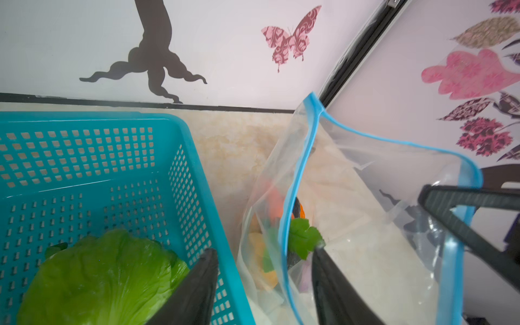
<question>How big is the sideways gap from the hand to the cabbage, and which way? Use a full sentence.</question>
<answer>The sideways correction needed to align the end effector with the cabbage is 5.6 in to the left.</answer>
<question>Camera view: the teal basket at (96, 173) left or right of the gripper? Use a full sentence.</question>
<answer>To center on the teal basket, the arm must translate left.</answer>
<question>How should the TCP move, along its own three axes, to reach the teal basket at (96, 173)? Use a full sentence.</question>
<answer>The gripper should go 10.1 in to the left, 2.5 in down and 7.2 in forward.</answer>
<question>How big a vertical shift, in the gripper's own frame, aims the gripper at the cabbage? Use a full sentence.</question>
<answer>From the hand camera's perspective, the cabbage is offset from the gripper centerline by 3.3 in down.</answer>
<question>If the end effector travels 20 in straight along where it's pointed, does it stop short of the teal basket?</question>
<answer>no</answer>
